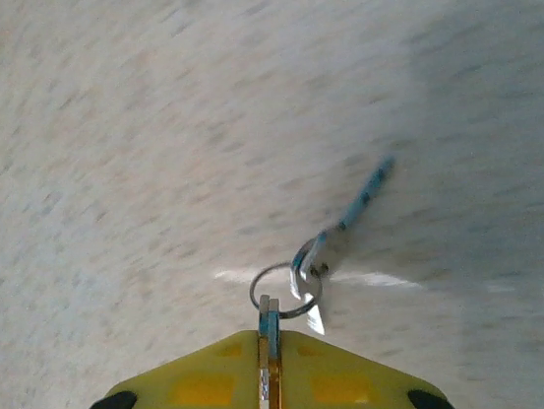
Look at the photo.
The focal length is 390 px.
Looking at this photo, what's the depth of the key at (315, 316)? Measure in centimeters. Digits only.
12.3

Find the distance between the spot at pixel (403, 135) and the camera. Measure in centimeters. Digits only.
9.5

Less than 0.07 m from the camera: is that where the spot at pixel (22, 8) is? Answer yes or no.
no

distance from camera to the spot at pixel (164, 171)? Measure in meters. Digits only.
0.129

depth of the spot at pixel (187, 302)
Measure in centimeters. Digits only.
14.5

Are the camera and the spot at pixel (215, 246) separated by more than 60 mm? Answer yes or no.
yes

